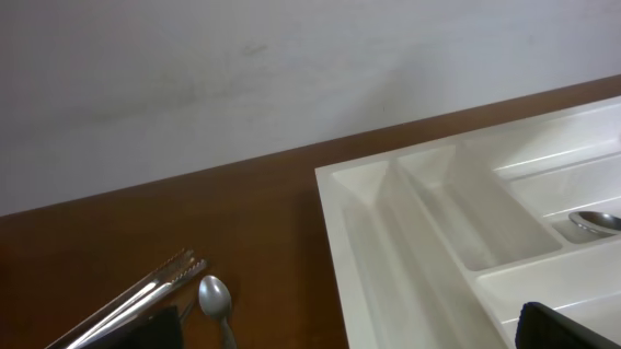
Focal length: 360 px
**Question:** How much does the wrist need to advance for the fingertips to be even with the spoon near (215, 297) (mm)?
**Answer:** Roughly 178 mm

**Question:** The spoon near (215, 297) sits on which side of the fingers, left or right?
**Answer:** Left

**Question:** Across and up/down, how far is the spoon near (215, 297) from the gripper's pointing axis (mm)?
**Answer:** Left by 123 mm and down by 150 mm

